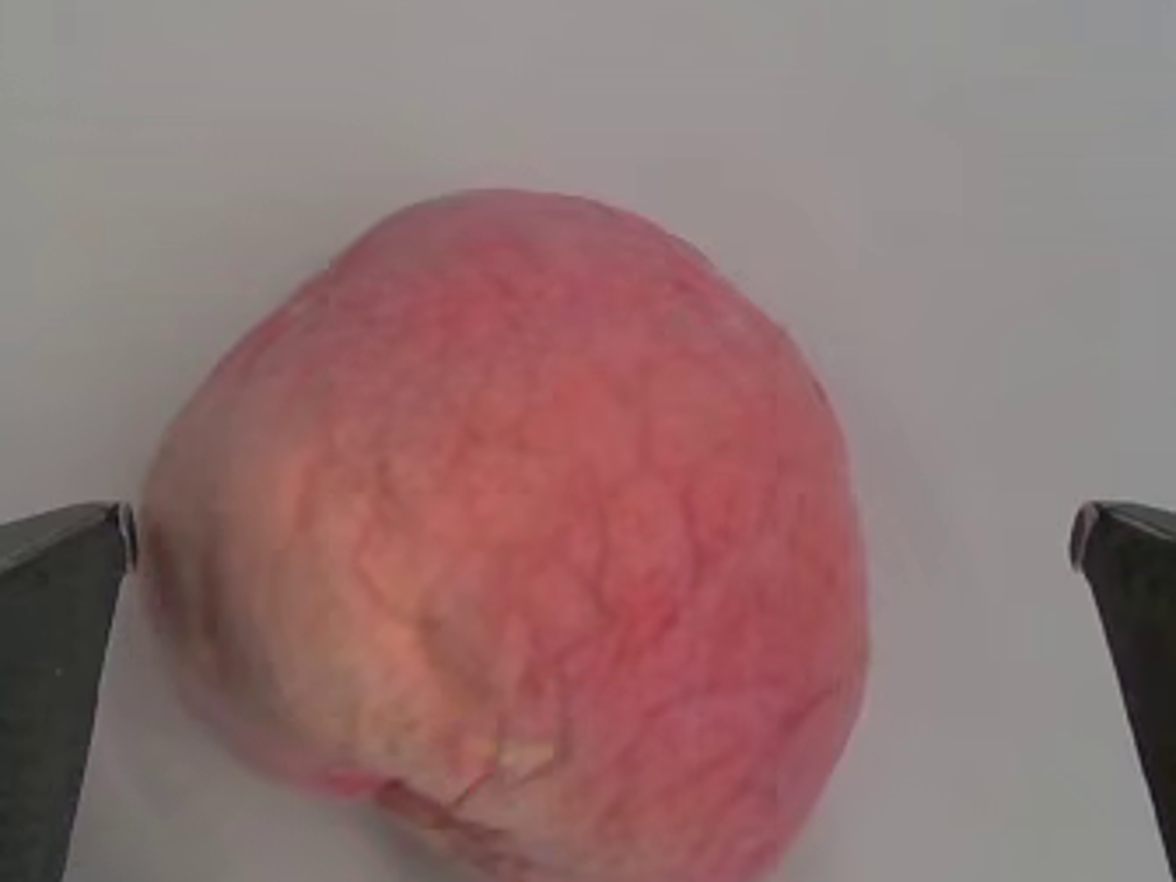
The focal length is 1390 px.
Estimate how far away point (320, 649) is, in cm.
9.0
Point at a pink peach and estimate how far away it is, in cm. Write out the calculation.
Location: (502, 551)
Opposite edges: (398, 814), (672, 239)
Apparent size = √((672 − 398)² + (814 − 239)²) = 637 px
Real size ≈ 4.7 cm
Depth = focal length × real size ÷ apparent size = 1390 × 4.7 ÷ 637 = 10.3 cm
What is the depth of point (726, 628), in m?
0.102
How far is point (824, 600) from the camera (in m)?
0.111
